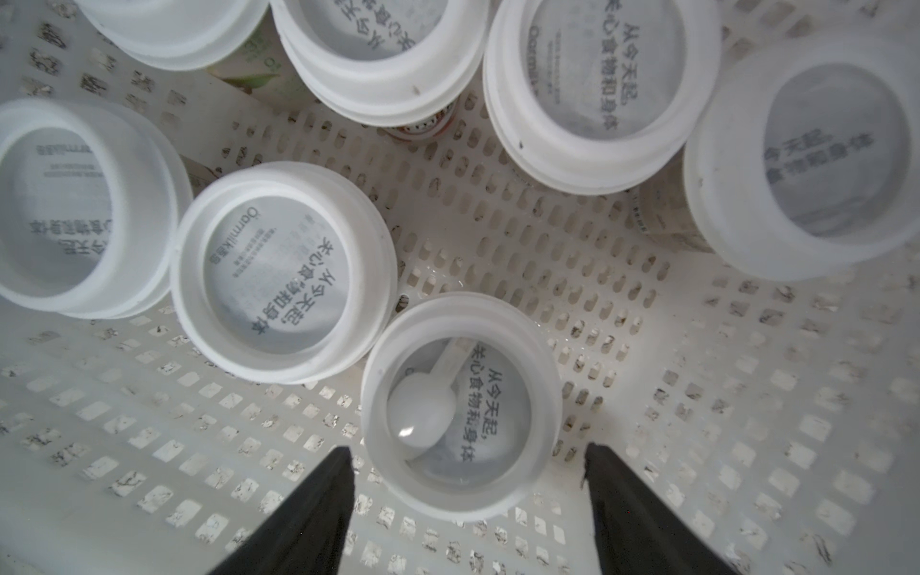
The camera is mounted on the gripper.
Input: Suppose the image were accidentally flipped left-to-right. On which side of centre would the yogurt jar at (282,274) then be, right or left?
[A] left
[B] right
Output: B
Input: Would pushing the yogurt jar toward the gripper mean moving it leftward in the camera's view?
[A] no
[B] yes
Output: A
